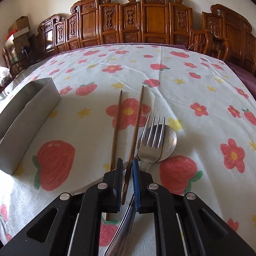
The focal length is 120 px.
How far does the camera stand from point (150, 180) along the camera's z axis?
0.09m

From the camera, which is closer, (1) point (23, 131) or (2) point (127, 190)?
(2) point (127, 190)

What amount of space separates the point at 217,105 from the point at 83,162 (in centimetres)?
25.5

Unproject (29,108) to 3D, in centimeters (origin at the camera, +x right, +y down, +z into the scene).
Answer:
(-16.7, -3.5, 15.5)

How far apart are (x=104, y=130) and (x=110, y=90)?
0.320ft

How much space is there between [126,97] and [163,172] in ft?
0.47

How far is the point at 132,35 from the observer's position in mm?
932

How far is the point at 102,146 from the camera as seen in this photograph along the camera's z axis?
15.4cm

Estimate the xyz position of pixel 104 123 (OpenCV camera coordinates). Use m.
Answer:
(-0.035, -0.006, 0.178)

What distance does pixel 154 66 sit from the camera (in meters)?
0.30

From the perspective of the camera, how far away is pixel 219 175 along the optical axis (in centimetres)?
11.2

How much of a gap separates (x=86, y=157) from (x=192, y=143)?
141 millimetres

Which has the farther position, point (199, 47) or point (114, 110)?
point (199, 47)

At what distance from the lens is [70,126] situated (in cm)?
18.1

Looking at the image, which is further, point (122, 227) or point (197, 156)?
point (197, 156)

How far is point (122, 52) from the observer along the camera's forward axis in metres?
0.41

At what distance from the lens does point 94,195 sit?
67mm
